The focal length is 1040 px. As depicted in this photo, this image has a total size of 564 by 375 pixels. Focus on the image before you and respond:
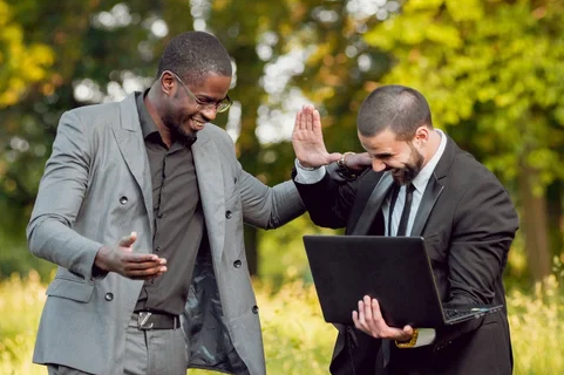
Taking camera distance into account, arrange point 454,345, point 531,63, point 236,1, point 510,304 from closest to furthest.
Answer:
point 454,345, point 510,304, point 531,63, point 236,1

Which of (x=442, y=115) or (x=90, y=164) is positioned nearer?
(x=90, y=164)

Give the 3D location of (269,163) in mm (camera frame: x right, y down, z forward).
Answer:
(-228, -426, 18490)

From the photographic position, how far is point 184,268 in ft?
12.9

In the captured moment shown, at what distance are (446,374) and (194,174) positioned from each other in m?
1.22

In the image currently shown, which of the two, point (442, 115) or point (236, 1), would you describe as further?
point (236, 1)

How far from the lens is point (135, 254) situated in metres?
3.23

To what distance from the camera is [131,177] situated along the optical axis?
12.5 feet

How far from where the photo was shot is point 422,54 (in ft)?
47.9

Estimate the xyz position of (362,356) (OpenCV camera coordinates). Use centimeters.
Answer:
(31, 66, 404)

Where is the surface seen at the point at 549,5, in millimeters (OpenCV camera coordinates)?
(3700, -2523, 14489)

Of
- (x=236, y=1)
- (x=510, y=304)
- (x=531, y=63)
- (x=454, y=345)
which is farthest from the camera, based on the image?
(x=236, y=1)

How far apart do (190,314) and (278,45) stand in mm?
15257

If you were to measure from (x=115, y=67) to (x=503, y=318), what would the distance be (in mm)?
16172

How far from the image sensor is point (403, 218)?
153 inches

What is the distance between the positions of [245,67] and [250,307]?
14.4 meters

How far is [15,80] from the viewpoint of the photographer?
18.7 meters

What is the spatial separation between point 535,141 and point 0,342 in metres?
9.12

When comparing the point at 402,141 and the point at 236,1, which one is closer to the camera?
the point at 402,141

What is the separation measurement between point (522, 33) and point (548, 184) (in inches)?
150

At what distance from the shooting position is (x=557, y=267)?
6595mm

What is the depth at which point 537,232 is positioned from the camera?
50.5 feet

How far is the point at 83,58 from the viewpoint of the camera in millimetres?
19498
